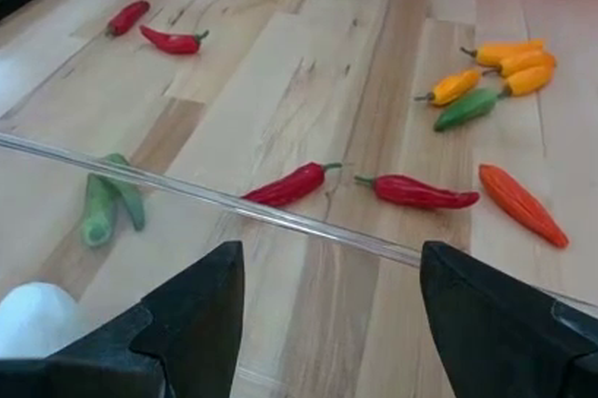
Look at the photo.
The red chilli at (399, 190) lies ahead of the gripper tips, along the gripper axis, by 14.6 centimetres.
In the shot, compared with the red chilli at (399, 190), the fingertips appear lower.
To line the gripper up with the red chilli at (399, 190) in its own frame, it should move 4.9 centimetres to the right and 3.7 centimetres down.
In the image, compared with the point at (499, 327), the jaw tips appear higher.
